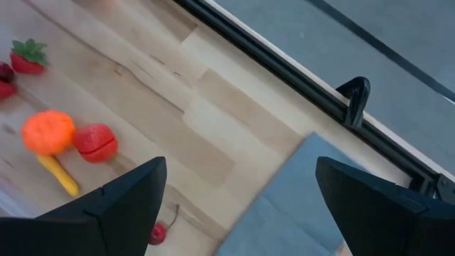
Query: Which direction, right or left, would the red round fruit seen at x=95, y=143 travel in this view if relocated farther from the gripper on the same side?
Result: Left
Query: If the camera were rotated 180 degrees about its viewing axis, would the red cherry seen at x=157, y=238 appear to the right of the gripper?
Result: Yes
